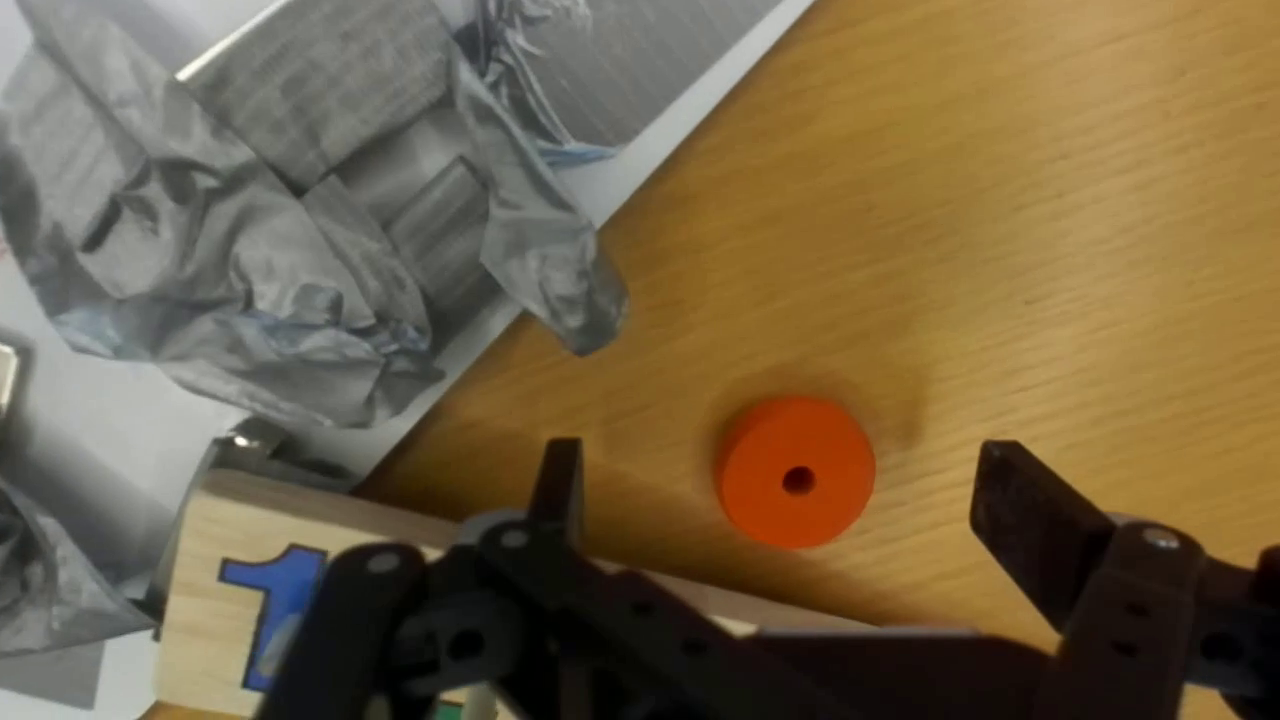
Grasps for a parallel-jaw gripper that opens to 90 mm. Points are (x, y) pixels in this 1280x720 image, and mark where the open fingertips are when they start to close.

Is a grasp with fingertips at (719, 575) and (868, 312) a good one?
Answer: No

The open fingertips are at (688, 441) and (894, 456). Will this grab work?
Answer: Yes

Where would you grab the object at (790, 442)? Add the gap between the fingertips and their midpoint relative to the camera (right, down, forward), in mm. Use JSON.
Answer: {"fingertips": [[679, 514], [905, 410]], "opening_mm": 59, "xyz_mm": [35, 23, 175]}

